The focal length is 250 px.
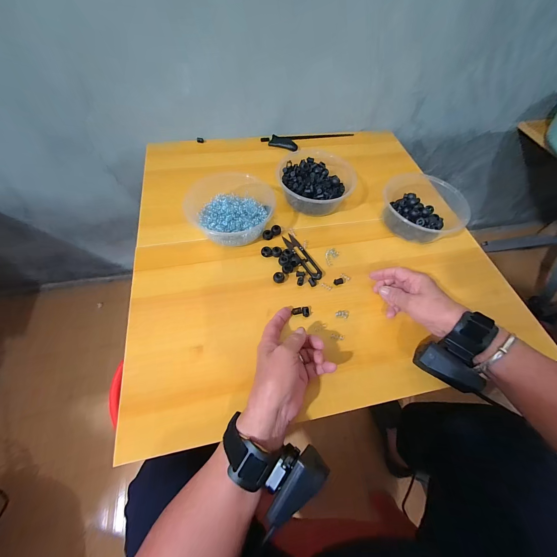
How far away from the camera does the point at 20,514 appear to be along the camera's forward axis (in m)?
0.53

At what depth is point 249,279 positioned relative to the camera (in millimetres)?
387

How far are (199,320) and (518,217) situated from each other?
1.30 m

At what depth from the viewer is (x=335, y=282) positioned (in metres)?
0.38

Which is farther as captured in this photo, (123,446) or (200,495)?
(123,446)

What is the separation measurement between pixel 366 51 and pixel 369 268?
1.411ft

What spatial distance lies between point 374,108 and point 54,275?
1059mm

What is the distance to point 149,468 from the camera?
0.32m

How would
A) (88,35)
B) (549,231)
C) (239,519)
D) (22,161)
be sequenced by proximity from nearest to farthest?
1. (239,519)
2. (88,35)
3. (22,161)
4. (549,231)

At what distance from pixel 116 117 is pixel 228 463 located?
61.5 centimetres

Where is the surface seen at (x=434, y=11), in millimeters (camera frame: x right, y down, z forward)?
(280, -481, 445)

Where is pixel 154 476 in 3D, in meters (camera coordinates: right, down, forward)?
(-0.160, 0.255, 0.318)

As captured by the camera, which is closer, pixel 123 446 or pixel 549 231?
pixel 123 446

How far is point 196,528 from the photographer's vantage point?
8.19 inches

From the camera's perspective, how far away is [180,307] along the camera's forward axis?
1.140ft

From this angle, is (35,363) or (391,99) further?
(35,363)

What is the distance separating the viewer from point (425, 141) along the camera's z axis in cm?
65.9

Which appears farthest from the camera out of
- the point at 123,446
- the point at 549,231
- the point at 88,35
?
the point at 549,231

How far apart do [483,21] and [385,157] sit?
0.27 metres

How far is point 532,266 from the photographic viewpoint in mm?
913

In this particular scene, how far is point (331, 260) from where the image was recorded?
0.41 m

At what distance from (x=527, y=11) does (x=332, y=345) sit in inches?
28.49

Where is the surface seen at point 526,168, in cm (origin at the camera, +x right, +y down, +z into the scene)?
(79.7, -35.3, 79.5)
